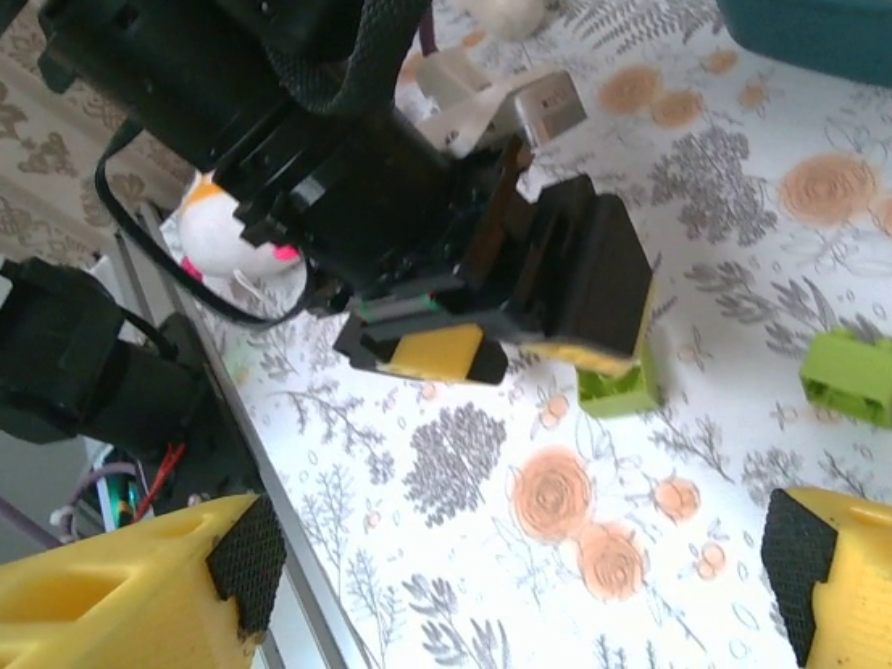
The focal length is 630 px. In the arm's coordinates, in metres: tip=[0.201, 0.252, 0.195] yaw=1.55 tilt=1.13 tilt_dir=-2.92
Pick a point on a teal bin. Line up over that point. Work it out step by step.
Teal bin: at (834, 16)
Where the gripper would land: (750, 642)
Gap right in the picture ≈ 0.101 m
Gap up in the picture ≈ 0.232 m
Picture right, in the arm's axes = (cos(yaw), sin(yaw)) = (cos(1.55), sin(1.55)) = (0.021, 1.000)
Picture up, in the arm's axes = (-sin(yaw), cos(yaw)) = (-1.000, 0.021)
Move = gap right * picture right + gap up * picture up = 0.101 * (0.021, 1.000) + 0.232 * (-1.000, 0.021) = (-0.230, 0.106) m
Target = tip + move = (0.201, 0.252) + (-0.230, 0.106) = (-0.029, 0.358) m
Distance to move = sqrt((-0.230)^2 + 0.106^2) = 0.253 m
Lined up to begin with (within 0.02 m)? 0.253 >= 0.02, so no
